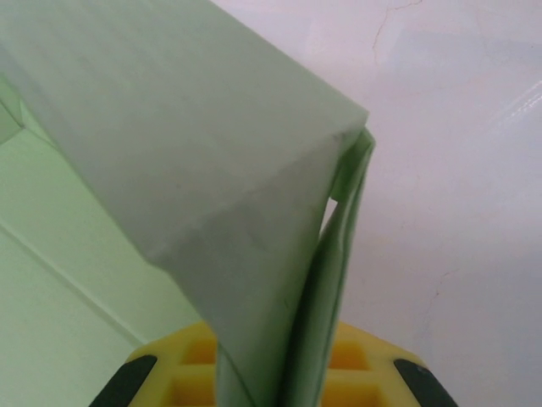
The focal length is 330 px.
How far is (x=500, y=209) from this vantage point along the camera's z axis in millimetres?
188

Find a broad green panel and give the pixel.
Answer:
(169,127)

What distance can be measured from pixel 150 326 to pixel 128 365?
8.3 cm

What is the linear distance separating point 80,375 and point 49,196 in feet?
0.264

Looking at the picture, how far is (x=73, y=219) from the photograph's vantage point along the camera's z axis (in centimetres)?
15.1

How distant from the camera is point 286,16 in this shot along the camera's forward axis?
0.230m

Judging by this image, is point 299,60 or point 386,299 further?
point 299,60

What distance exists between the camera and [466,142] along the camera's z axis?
0.206 meters

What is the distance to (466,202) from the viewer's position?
7.36 inches

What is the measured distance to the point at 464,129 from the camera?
0.210 metres

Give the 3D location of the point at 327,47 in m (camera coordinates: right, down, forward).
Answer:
(0.039, -0.105, 0.223)

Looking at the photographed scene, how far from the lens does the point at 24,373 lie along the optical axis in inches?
4.91

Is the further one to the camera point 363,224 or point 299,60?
point 299,60

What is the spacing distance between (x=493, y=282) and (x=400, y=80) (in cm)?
13.5

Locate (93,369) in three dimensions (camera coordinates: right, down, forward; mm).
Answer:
(-68, 64, 128)

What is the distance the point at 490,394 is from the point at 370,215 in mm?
94

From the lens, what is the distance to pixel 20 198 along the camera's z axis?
0.152 metres

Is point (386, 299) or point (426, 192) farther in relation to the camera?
point (426, 192)
